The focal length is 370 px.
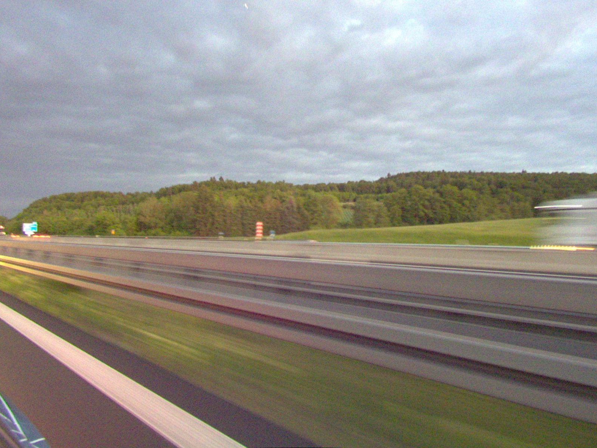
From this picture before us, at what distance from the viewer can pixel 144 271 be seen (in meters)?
11.2

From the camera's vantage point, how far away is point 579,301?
2145 mm

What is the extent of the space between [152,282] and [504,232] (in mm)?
59371

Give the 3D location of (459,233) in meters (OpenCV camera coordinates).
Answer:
(26.60, 1.53, 61.07)

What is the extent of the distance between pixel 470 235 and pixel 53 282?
60627mm

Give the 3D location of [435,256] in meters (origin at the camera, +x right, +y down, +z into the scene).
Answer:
(6.75, 1.57, 18.22)

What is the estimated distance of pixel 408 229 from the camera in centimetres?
7565

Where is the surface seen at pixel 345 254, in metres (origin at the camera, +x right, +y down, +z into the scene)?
(2.75, 1.76, 21.81)

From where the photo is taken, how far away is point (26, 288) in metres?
8.81

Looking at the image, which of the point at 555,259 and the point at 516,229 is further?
the point at 516,229

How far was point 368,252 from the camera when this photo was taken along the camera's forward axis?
20755mm

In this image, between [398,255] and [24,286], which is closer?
[24,286]

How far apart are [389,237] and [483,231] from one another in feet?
54.8

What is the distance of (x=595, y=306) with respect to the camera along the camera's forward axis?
2.10m

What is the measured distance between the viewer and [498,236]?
56.7 metres

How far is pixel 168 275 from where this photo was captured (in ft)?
33.7

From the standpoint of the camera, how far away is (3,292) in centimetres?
922

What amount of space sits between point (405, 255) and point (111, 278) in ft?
44.8

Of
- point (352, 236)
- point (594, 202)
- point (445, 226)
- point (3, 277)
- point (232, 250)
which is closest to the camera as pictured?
point (3, 277)

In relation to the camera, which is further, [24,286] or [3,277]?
[3,277]

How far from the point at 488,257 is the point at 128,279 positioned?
15.1 metres

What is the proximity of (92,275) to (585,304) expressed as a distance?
55.6 feet

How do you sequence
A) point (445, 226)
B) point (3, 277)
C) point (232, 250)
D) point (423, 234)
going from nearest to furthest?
point (3, 277) < point (232, 250) < point (423, 234) < point (445, 226)
